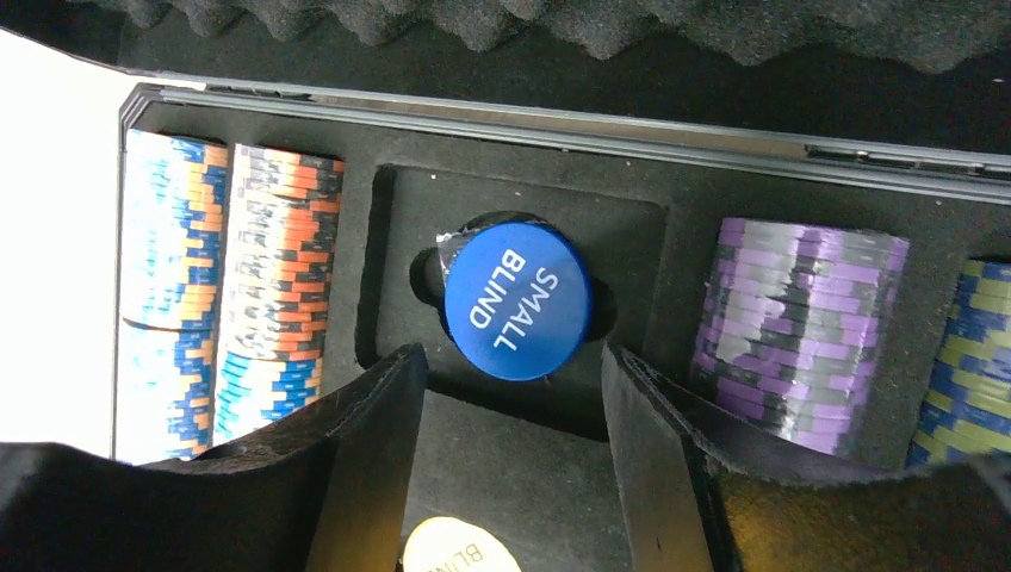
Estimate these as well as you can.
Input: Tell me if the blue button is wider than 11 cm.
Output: Nope.
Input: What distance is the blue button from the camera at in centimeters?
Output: Its depth is about 15.3 cm.
